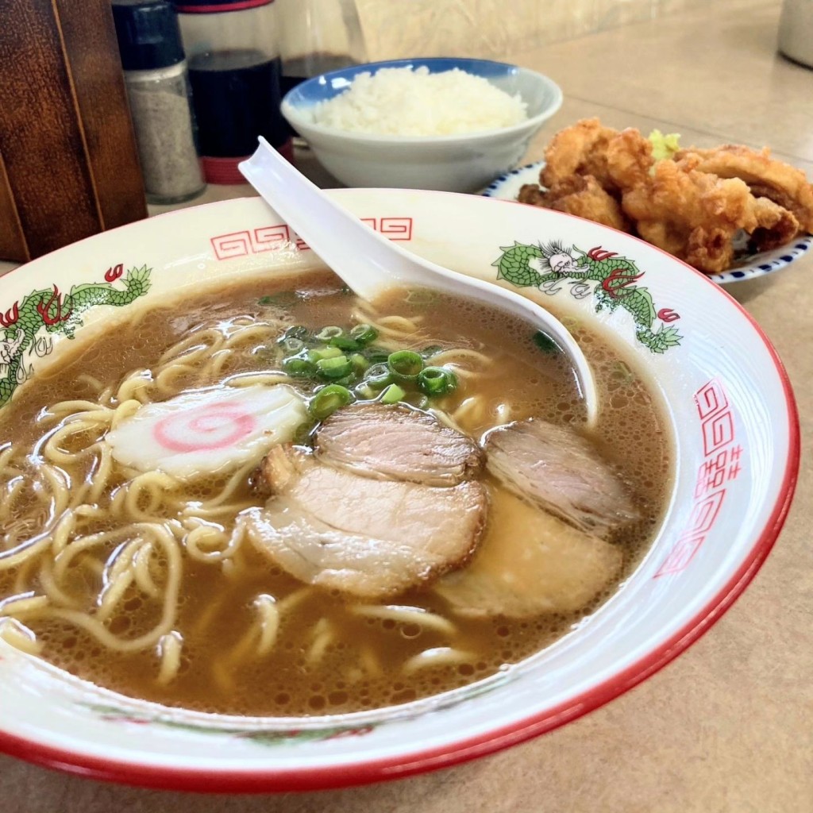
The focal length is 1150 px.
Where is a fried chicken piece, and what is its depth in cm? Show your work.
Pixel: (699, 214)
Opposite edges: (622, 197), (797, 226)
Span in pixels = √((797 - 622)² + (226 - 197)²) = 177 px
Physical span ≈ 6.7 cm
Depth = focal length · physical span / span in pixels = 1150 · 6.7 / 177 = 43.5 cm
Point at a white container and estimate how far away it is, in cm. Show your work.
Pixel: (424, 152)
Opposite edges: (302, 135), (560, 105)
Span in pixels = √((560 - 302)² + (135 - 105)²) = 260 px
Physical span ≈ 11.2 cm
Depth = focal length · physical span / span in pixels = 1150 · 11.2 / 260 = 49.5 cm
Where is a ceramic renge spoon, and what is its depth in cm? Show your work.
Pixel: (387, 256)
Opposite edges: (239, 166), (595, 385)
Span in pixels = √((595 - 239)² + (385 - 166)²) = 418 px
Physical span ≈ 16.0 cm
Depth = focal length · physical span / span in pixels = 1150 · 16.0 / 418 = 44.0 cm
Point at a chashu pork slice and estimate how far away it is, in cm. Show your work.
Pixel: (363, 525)
Opposite edges: (248, 512), (478, 540)
Span in pixels = √((478 - 248)² + (540 - 512)²) = 232 px
Physical span ≈ 6.9 cm
Depth = focal length · physical span / span in pixels = 1150 · 6.9 / 232 = 34.2 cm
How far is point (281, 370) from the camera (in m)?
0.404
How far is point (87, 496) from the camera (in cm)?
35.8
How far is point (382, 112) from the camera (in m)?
0.515
